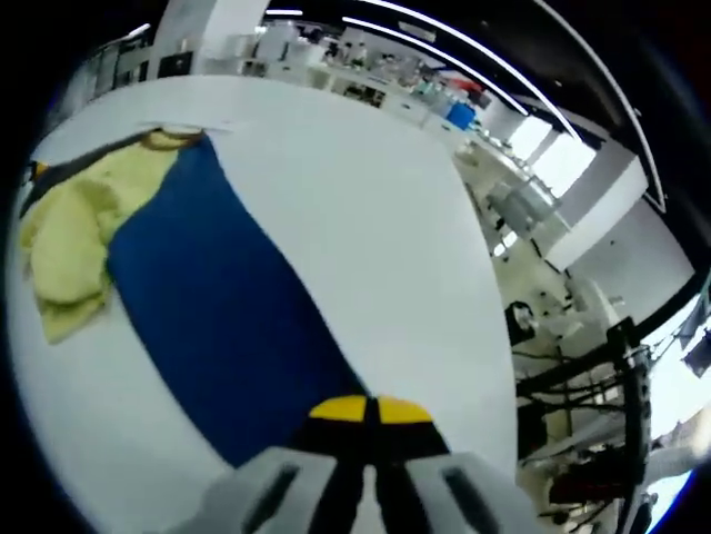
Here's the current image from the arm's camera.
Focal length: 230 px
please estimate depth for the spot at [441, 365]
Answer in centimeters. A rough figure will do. The spot at [441, 365] sits about 19 centimeters away.
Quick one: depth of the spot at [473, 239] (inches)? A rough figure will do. Roughly 13 inches from the viewpoint.
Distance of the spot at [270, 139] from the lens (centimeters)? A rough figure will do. Estimated at 29 centimeters.
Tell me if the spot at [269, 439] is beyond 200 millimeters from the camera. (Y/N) N
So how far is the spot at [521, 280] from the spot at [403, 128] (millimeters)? My estimate is 2152 millimeters.
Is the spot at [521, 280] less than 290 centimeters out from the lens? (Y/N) Y
